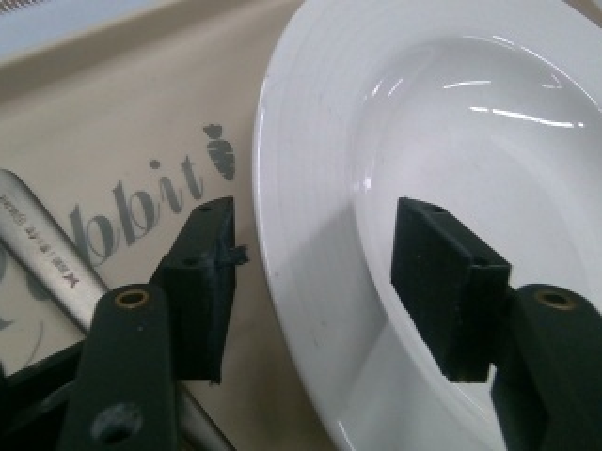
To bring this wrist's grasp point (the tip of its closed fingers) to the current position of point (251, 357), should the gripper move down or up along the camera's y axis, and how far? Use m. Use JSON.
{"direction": "down", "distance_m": 0.035}

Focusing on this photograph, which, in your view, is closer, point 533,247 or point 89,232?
point 89,232

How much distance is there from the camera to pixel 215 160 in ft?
0.420

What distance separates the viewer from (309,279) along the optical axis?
0.077 m

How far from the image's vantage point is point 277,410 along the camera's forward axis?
0.363 feet

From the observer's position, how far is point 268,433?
10.8 centimetres

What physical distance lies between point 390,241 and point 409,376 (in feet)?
0.131

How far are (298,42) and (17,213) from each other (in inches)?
3.23

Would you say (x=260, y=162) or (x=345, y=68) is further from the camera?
(x=345, y=68)

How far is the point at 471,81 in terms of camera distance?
0.524ft

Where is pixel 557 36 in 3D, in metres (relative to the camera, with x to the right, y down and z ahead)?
(0.102, -0.076, 0.169)

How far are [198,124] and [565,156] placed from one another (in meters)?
0.144

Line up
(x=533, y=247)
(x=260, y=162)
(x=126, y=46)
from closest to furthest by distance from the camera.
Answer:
(x=260, y=162)
(x=126, y=46)
(x=533, y=247)

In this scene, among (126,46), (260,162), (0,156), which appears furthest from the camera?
(126,46)

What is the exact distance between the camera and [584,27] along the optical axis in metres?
0.172

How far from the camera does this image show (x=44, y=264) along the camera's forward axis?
0.323 ft

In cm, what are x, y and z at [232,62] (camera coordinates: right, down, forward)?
(-2.5, -5.8, 14.4)

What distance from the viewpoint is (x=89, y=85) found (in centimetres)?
11.9

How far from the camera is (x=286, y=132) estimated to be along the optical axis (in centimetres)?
8.5

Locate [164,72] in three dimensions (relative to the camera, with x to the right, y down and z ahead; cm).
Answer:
(-4.5, -5.0, 13.1)

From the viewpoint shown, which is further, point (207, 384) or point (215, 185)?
point (215, 185)

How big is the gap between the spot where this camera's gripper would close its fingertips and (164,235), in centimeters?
4.1

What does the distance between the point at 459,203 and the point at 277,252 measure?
3.37 inches

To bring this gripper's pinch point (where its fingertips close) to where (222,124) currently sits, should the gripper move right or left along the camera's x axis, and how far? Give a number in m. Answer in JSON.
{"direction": "left", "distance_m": 0.028}

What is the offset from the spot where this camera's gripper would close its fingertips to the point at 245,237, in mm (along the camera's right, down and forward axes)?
(-19, 2, 9)
